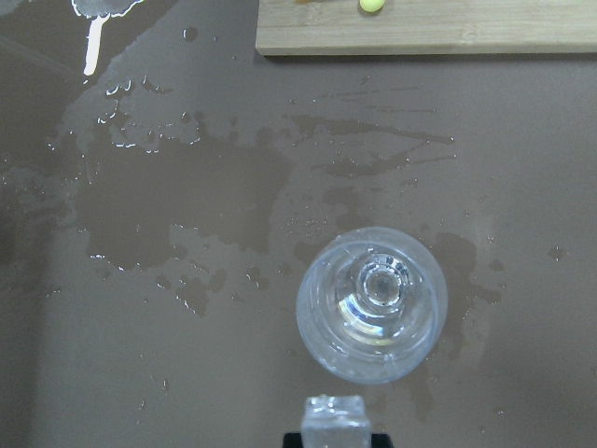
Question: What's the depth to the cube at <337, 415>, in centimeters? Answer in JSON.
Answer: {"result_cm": 16.3}

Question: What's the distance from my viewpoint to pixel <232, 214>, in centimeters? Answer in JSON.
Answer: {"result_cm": 41.8}

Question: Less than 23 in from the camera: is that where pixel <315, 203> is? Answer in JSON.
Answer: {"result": true}

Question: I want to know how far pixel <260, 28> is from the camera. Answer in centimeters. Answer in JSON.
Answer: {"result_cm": 40.0}

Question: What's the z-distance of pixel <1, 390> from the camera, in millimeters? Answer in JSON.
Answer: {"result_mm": 481}

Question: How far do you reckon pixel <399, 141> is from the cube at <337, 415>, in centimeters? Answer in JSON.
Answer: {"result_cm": 27.1}

